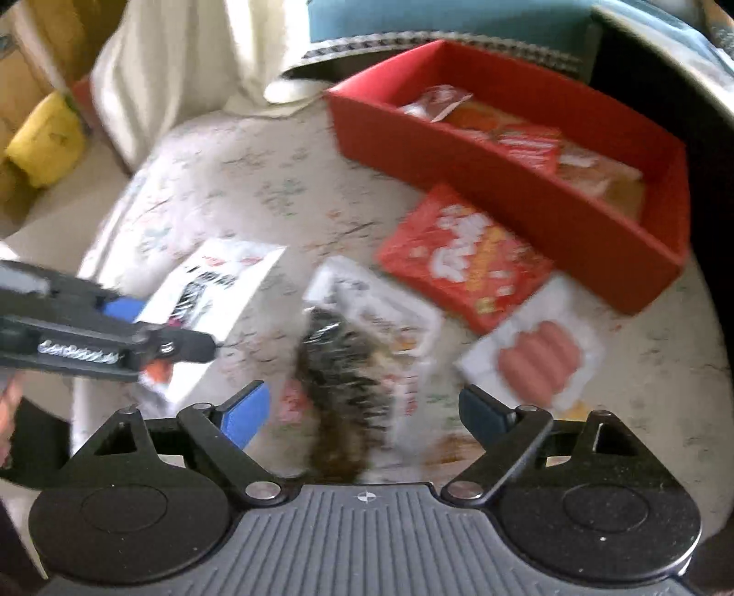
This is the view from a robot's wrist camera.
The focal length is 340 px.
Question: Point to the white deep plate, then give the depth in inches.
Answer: I can't find the white deep plate in this picture.

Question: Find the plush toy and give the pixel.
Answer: I don't see the plush toy anywhere in the frame.

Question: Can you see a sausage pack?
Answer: Yes.

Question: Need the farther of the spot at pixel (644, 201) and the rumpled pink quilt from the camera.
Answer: I don't see the rumpled pink quilt anywhere in the frame.

